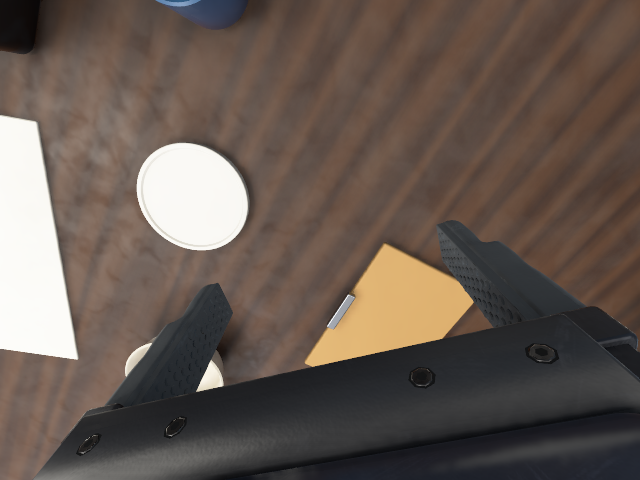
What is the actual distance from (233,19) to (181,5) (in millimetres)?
74

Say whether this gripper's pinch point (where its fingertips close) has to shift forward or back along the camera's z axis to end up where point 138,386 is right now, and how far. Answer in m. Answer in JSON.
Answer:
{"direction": "back", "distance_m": 0.056}

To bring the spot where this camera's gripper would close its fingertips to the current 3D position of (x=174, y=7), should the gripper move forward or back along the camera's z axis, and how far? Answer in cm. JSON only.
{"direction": "forward", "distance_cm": 7.0}

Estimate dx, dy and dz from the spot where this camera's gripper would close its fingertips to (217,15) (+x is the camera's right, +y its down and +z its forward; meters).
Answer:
(-0.089, -0.204, 0.102)

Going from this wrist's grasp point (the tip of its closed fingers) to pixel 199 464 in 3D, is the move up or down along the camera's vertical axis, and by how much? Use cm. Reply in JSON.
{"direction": "down", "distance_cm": 2.3}

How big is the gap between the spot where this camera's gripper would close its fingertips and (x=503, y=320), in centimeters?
8.2

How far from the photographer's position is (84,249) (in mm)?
394

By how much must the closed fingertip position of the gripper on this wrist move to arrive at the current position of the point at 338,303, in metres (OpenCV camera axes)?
(0.021, 0.071, 0.264)

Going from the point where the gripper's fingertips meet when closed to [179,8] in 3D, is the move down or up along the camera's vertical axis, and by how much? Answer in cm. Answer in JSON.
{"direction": "up", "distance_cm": 18.6}

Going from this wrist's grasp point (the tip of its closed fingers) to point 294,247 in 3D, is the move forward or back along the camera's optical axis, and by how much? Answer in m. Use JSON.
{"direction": "forward", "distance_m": 0.232}

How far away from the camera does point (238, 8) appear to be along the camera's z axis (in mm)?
274

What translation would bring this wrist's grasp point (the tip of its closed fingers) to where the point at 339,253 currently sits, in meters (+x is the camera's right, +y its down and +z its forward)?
(0.021, 0.001, 0.235)

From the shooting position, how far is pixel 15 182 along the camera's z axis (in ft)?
1.17

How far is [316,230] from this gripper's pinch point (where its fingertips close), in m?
0.23

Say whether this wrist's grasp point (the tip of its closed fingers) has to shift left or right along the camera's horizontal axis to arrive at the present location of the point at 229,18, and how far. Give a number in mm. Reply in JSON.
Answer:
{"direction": "left", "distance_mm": 85}

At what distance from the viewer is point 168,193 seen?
35.6 centimetres

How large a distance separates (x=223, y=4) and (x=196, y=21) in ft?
0.12

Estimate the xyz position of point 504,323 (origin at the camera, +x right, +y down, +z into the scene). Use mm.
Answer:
(55, 25, 92)

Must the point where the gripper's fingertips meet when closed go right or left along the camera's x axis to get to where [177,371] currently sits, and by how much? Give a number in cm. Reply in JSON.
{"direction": "left", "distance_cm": 5.6}
